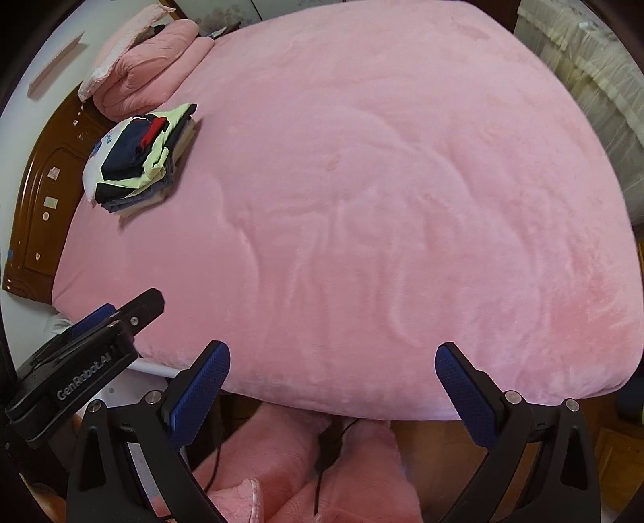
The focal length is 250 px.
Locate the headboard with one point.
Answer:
(44, 193)

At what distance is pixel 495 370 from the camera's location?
262 millimetres
